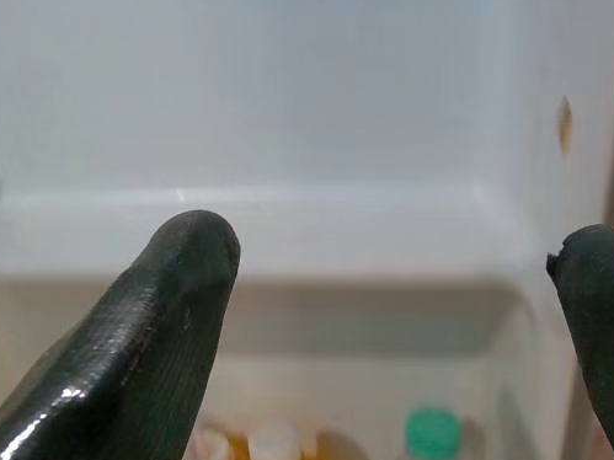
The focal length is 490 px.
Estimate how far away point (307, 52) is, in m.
0.21
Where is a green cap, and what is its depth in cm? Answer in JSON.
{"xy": [433, 429], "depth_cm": 25.4}
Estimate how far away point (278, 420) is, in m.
0.29
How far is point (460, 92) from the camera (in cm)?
20.9
